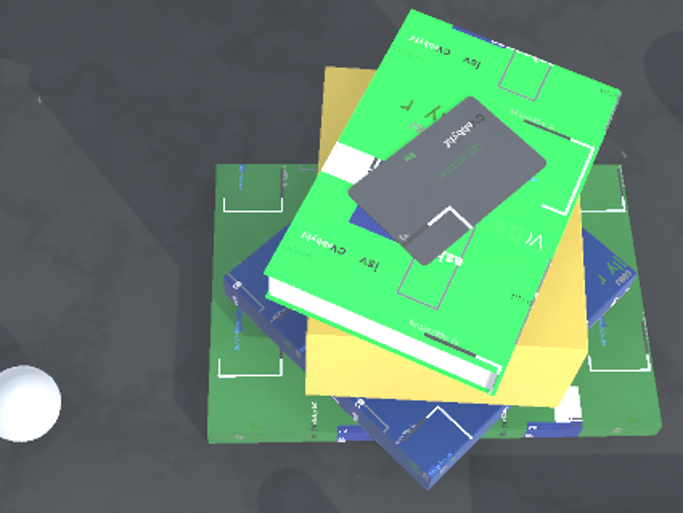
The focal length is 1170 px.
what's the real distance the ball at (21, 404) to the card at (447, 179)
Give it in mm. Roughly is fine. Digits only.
248

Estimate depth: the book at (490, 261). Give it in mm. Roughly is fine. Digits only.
539

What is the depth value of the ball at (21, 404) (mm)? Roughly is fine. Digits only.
610

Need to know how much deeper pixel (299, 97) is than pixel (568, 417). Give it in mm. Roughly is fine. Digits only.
111

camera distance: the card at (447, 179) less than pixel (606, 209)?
Yes

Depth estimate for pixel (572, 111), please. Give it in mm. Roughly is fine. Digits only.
580

